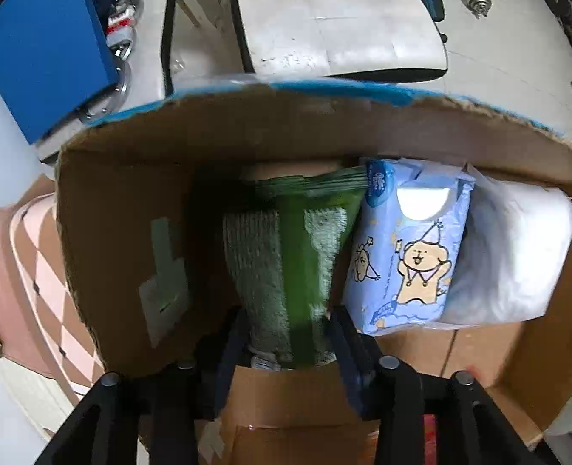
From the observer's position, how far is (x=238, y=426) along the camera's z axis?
0.661 ft

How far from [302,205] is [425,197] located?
6.7 centimetres

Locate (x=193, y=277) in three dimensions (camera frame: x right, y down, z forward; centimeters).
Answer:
(-5.3, 2.5, 14.2)

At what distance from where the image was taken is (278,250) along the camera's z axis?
0.11 m

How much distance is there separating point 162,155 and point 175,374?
74 mm

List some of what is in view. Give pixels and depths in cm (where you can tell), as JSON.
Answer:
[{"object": "blue board", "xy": [45, 40]}, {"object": "cardboard box", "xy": [121, 253], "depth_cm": 7.9}, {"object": "checkered cloth", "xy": [45, 261]}, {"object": "white padded seat", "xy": [338, 15]}, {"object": "blue tissue pack", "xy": [406, 249], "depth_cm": 13.0}, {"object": "green packet", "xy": [295, 261], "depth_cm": 11.4}]

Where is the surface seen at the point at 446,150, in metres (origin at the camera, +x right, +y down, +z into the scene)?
(0.061, -0.032, 0.082)

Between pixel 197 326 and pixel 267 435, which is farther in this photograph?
pixel 267 435

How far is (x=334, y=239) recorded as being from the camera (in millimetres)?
115

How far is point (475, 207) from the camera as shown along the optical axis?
0.13m

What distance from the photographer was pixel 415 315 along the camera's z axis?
140 millimetres

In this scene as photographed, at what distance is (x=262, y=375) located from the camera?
7.26 inches

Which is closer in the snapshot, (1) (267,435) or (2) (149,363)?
(2) (149,363)

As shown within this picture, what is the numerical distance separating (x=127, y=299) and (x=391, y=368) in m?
0.10

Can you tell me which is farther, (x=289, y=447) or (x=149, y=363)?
(x=289, y=447)

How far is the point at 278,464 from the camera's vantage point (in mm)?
161

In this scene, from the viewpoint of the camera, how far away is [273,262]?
11.5cm

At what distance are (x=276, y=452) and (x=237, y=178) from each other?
231 millimetres
